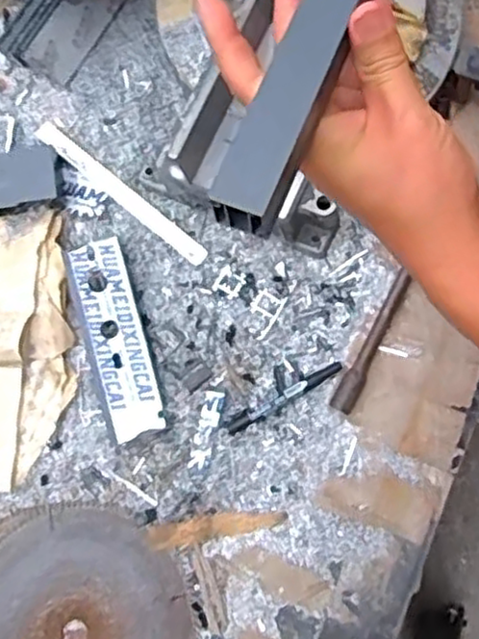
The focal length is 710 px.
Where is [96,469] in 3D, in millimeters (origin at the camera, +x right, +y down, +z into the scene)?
(-143, 152, 786)

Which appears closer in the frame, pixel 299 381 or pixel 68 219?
pixel 299 381

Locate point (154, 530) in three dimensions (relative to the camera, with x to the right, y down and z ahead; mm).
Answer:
(-80, 207, 752)

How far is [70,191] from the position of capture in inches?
32.02

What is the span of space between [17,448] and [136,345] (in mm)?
163

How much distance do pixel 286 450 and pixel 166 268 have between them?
0.765ft

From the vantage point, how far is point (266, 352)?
0.757 m

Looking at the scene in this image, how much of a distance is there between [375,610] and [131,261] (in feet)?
1.420

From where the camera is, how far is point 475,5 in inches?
30.23

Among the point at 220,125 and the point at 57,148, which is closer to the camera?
the point at 220,125

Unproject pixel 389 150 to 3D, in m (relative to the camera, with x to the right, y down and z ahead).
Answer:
(0.072, -0.082, 0.332)

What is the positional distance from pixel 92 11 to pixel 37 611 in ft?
2.096

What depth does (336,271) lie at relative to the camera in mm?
753

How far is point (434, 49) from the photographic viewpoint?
715 millimetres

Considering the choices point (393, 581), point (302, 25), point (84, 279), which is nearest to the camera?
point (302, 25)

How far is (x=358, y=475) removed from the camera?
0.719m

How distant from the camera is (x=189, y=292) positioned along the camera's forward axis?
78.1cm

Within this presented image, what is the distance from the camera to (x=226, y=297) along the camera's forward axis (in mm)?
771

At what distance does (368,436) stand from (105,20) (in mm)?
555

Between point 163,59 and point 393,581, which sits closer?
point 393,581

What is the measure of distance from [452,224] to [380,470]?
42.1 cm

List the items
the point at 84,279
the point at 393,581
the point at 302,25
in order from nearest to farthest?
1. the point at 302,25
2. the point at 393,581
3. the point at 84,279

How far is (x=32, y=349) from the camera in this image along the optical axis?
31.48 inches
